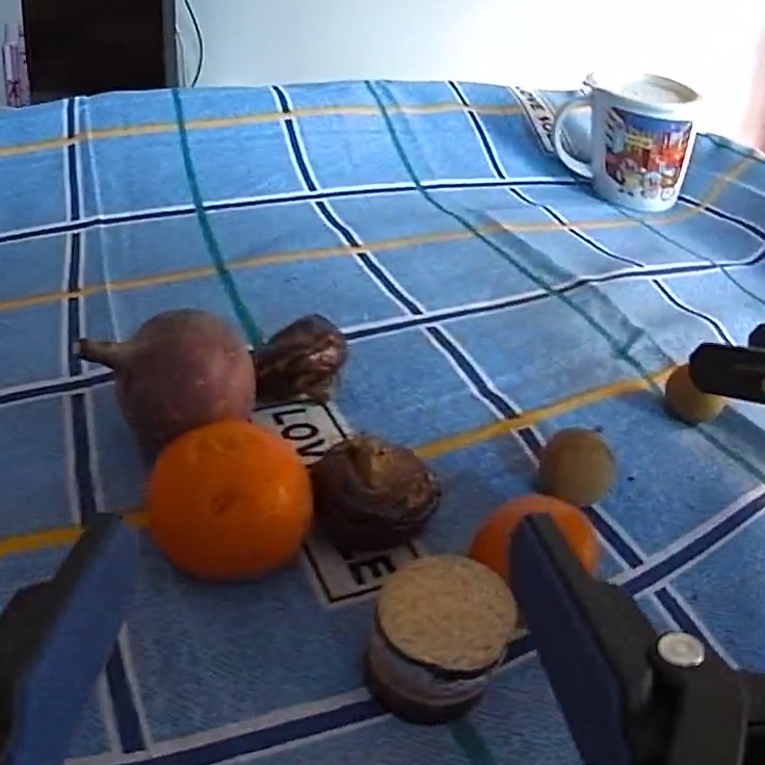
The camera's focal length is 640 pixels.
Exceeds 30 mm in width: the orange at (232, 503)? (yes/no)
Yes.
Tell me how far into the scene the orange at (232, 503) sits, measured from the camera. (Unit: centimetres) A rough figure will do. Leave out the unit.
16
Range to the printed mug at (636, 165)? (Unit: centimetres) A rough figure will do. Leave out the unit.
43
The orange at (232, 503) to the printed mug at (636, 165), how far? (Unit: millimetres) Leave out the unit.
418
